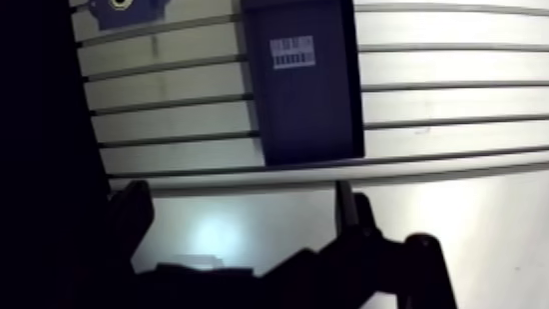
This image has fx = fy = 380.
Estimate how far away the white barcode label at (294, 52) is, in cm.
46.3
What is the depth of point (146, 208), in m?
0.162
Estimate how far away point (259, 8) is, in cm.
42.6
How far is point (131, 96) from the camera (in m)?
0.474
